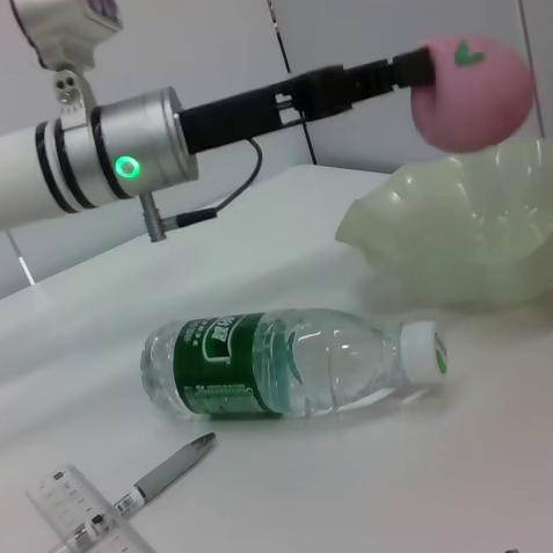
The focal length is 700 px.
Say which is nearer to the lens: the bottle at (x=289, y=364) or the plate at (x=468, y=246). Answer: The bottle, by the look of it.
